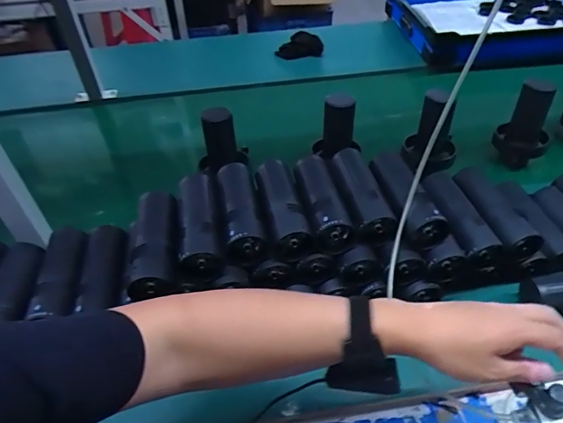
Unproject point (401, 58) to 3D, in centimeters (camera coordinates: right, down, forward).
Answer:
(33.9, -43.1, 121.9)

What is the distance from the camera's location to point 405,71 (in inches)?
47.56

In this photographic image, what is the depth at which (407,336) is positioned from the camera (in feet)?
1.273

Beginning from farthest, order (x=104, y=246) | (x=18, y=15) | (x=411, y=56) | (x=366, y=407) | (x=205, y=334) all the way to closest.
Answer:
(x=18, y=15)
(x=411, y=56)
(x=104, y=246)
(x=366, y=407)
(x=205, y=334)

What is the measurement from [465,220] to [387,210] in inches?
4.42

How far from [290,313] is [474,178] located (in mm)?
439

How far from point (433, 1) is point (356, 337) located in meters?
1.505

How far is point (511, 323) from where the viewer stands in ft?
1.256

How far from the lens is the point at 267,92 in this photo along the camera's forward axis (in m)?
1.148

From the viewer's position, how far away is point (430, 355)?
1.270 ft

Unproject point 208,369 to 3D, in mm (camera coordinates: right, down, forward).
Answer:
(-66, 142, 390)

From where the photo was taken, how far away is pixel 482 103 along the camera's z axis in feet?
3.846

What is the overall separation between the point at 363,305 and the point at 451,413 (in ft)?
0.815

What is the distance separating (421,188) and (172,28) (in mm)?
1688

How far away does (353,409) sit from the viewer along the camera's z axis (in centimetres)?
54.4

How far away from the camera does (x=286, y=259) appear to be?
0.576 m

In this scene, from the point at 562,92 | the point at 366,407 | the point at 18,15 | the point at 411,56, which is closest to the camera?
the point at 366,407

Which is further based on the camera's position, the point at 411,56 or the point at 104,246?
the point at 411,56

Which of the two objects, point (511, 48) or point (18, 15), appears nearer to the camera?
point (511, 48)

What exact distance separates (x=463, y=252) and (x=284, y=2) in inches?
85.14

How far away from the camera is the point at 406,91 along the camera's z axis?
49.78 inches

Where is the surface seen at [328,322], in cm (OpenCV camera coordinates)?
(4.4, 10.2, 39.9)
